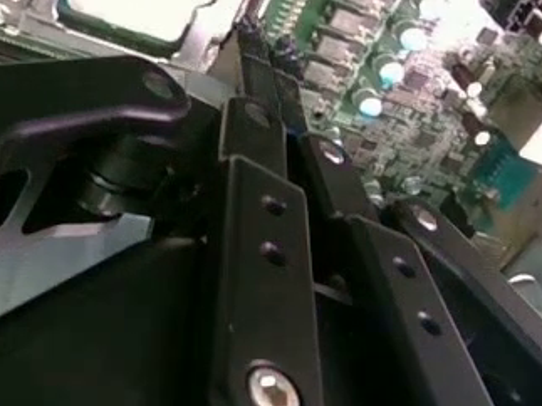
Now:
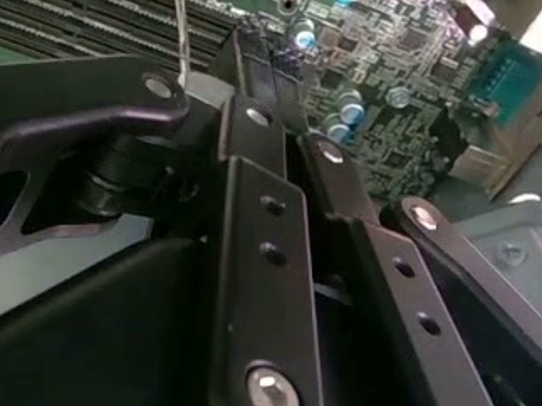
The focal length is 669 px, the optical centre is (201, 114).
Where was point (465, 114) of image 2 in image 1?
[470, 197]
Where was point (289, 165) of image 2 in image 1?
on the gripper
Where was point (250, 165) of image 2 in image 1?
on the gripper
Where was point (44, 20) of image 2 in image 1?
hidden
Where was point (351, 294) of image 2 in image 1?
on the gripper
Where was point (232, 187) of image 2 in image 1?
on the gripper
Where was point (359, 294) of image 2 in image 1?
on the gripper
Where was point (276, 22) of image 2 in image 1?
hidden
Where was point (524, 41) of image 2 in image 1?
[522, 153]
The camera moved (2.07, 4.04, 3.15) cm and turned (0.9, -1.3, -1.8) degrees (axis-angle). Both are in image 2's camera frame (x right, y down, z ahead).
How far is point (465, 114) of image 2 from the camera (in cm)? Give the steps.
Same point in image 1: (470, 197)
Lens distortion: small
With the camera's turn undone = (470, 197) rotated by (-0.9, 1.3, 1.8) degrees = (485, 217)
Parallax in y = 217 - 114 = 103 px
Pixels from centre = 217 - 114 = 103 px
Depth = (focal length · move down - pixels from centre · move ahead) / parallax = (669 · 4.04 - 103 · 3.15) / 103 = (2702.76 - 324.45) / 103 = 2378.31 / 103 = 23.1 cm
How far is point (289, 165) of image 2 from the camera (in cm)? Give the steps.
Same point in image 1: it moves with the camera, so can't triangulate
Depth by eye ≈ 12.1 cm
